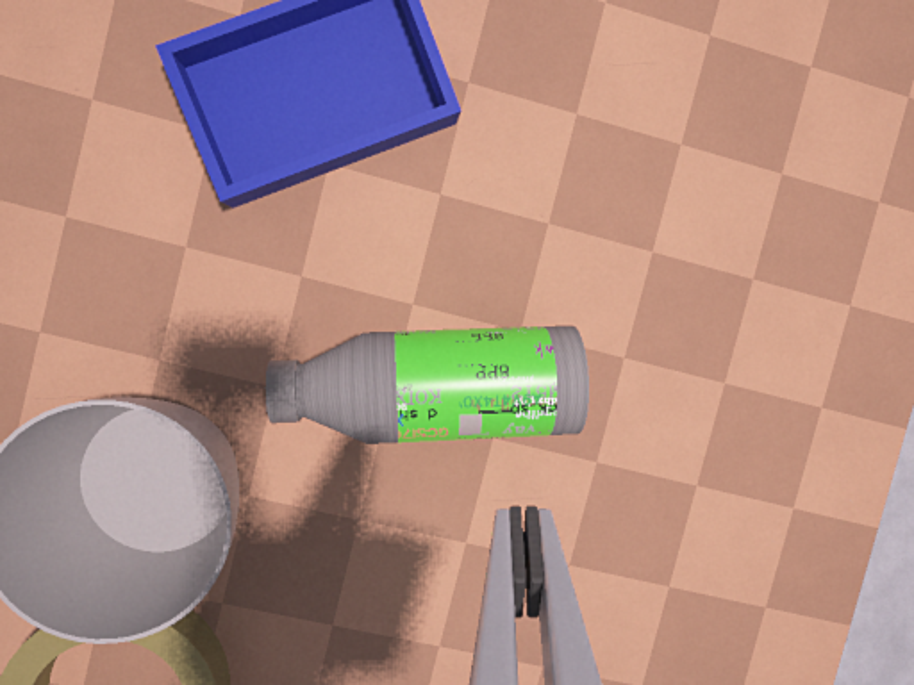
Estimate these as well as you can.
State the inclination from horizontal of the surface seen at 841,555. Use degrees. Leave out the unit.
0
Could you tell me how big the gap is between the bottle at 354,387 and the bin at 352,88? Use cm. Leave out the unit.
7.8
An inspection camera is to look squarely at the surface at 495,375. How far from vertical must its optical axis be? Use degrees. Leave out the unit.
15
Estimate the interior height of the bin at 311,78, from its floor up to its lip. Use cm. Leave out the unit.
2.2
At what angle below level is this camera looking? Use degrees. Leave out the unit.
83
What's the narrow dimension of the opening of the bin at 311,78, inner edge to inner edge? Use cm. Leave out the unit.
6.4
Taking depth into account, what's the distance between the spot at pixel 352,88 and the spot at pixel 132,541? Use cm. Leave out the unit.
25.4
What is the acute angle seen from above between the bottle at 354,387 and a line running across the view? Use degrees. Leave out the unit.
2
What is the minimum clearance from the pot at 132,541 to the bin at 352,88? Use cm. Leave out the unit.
9.6
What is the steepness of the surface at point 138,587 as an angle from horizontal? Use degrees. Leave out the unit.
79
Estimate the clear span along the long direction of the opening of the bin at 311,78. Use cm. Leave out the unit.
11.0
